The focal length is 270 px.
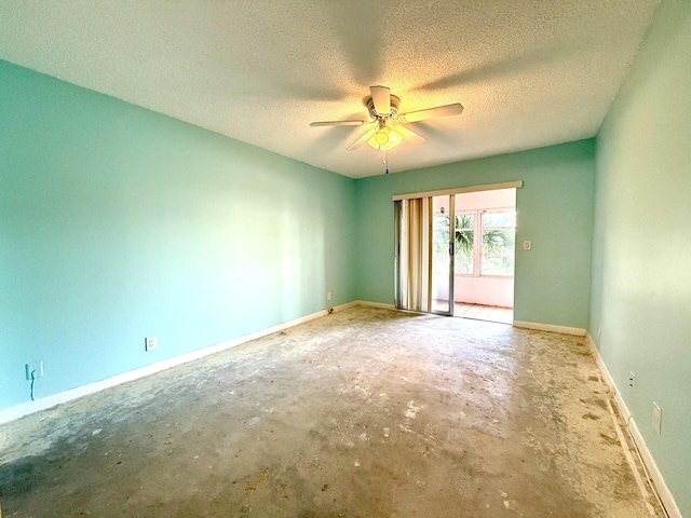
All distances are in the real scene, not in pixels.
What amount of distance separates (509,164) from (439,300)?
9.51 feet

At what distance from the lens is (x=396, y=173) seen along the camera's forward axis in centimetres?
479

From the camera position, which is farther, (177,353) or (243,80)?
(177,353)

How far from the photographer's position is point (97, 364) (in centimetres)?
224

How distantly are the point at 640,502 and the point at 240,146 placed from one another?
13.5ft

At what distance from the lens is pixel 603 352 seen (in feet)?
8.31

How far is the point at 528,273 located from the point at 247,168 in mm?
3978

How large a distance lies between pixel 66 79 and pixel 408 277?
14.9 feet

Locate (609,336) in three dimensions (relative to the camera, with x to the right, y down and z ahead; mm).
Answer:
(2265, 663, 2340)

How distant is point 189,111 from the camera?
2582mm

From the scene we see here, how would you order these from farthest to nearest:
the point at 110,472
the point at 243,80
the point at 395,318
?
1. the point at 395,318
2. the point at 243,80
3. the point at 110,472

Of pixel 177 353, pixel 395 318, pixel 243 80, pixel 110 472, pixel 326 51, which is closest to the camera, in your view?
pixel 110 472

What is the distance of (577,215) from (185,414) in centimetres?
460

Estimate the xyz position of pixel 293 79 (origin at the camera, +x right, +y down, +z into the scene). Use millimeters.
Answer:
(-395, -1356, 2057)

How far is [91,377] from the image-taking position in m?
2.21

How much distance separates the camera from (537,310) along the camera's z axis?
146 inches

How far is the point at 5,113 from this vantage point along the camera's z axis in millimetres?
1845

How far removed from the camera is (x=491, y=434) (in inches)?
65.8

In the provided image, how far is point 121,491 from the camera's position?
1.31 metres

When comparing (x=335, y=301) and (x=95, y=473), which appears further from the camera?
(x=335, y=301)

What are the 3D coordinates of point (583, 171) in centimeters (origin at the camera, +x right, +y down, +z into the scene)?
(292, -108, 334)

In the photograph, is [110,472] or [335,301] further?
[335,301]

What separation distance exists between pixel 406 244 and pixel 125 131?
394 centimetres
